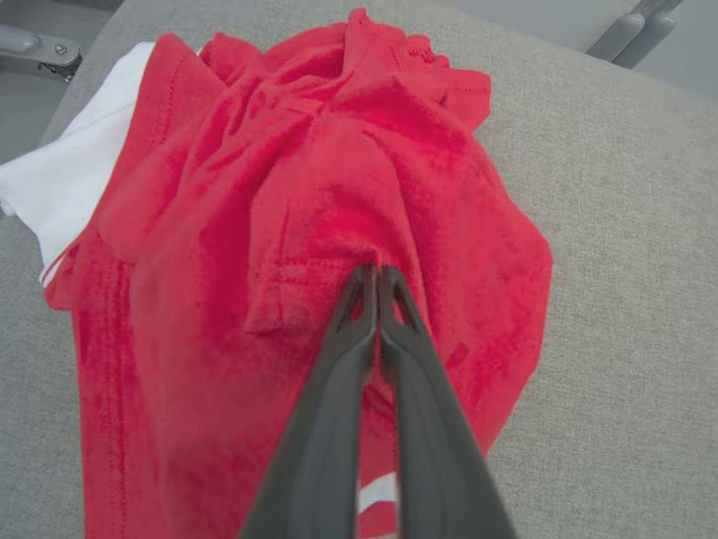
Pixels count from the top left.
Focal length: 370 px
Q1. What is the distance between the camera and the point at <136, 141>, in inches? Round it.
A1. 6

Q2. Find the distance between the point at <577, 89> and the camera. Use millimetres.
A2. 252

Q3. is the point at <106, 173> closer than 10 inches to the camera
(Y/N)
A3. Y.

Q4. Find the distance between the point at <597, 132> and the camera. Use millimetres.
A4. 243

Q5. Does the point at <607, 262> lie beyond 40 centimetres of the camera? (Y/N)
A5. N.

